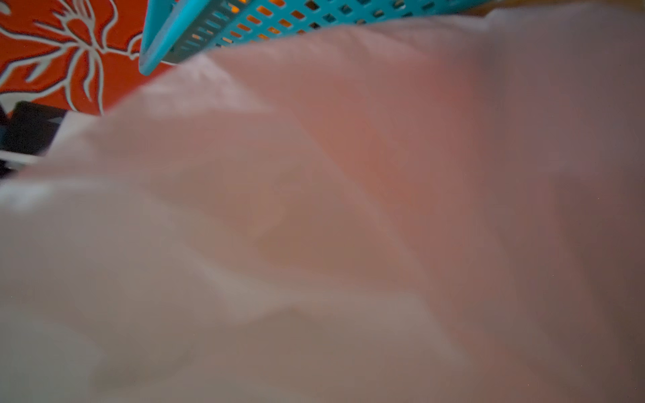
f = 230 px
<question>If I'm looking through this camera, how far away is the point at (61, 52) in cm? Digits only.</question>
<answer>37.6</answer>
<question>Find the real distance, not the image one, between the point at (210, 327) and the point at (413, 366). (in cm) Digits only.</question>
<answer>8.3</answer>
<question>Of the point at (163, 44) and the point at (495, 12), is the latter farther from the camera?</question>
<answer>No</answer>
